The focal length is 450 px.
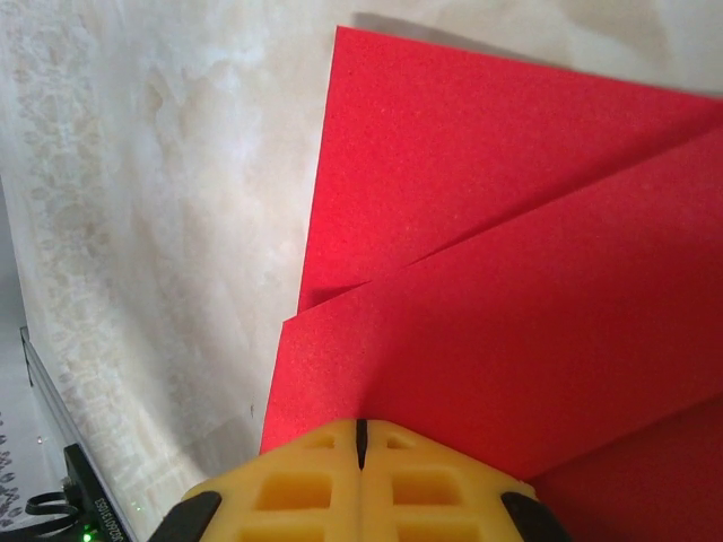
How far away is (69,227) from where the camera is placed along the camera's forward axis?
0.26 metres

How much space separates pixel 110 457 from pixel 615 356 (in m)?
0.33

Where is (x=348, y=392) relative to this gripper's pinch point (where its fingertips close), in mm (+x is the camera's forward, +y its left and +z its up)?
(1, 3, 11)

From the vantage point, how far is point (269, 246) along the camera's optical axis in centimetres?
11.0

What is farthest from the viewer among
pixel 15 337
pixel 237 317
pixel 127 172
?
pixel 15 337

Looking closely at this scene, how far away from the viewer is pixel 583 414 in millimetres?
61

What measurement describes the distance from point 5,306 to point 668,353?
619 millimetres

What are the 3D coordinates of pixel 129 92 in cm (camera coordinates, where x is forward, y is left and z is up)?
(15.5, 8.2, 6.5)

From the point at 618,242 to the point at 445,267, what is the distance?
0.083 ft

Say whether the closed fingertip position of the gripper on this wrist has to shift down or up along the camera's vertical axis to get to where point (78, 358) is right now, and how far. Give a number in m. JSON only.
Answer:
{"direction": "down", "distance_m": 0.022}

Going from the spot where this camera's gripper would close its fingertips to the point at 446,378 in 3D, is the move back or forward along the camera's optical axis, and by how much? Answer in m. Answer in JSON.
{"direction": "back", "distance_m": 0.018}

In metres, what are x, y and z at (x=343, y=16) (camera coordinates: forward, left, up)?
(0.079, 0.003, 0.047)

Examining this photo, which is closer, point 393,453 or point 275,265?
point 393,453

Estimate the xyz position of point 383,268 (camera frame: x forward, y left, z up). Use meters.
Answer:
(0.082, -0.004, 0.001)

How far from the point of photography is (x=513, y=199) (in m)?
0.06

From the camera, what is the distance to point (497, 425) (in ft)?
0.23

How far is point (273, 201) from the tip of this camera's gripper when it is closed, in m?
0.06

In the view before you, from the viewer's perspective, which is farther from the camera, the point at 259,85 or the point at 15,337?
the point at 15,337

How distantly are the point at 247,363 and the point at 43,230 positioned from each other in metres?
0.27

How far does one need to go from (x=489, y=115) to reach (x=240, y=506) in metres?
0.06

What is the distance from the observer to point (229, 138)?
114 millimetres

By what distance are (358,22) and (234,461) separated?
0.446 feet

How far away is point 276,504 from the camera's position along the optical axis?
6.9cm

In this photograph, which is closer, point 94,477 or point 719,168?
point 719,168

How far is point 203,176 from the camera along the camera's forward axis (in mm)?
128

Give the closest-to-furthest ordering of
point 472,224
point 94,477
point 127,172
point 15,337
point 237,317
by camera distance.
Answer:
point 472,224
point 237,317
point 127,172
point 94,477
point 15,337

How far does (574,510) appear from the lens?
0.214 feet
